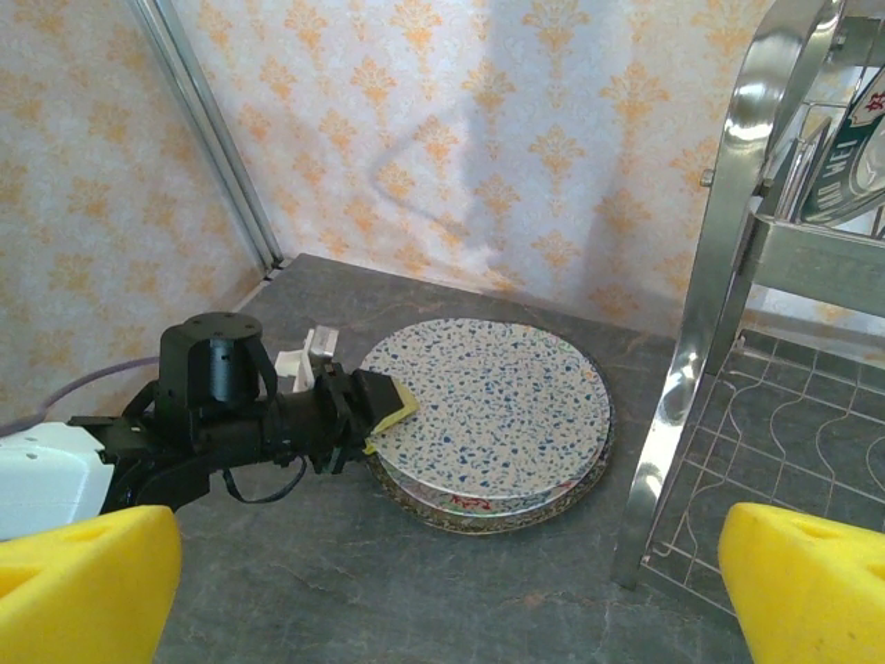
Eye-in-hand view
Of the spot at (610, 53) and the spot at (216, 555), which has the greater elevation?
The spot at (610, 53).
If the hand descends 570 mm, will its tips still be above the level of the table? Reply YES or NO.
NO.
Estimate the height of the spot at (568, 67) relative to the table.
302 mm.
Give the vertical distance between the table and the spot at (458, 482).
36 mm.
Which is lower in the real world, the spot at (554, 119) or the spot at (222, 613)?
The spot at (222, 613).
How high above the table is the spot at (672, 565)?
31 mm.
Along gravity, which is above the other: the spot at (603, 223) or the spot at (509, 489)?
The spot at (603, 223).
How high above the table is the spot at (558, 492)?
28 mm.
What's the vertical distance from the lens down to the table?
495 mm.
